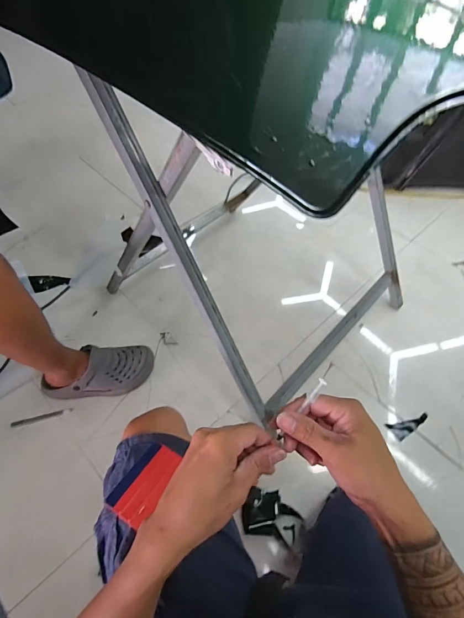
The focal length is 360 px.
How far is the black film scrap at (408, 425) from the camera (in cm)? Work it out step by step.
Opposite edges: (385, 427), (427, 415)
True span ~ 10.7 cm
Apparent span = sqrt((427 - 385)**2 + (427 - 415)**2) = 44 px
Depth = focal length * true span / apparent span = 360 * 10.7 / 44 = 87.5 cm
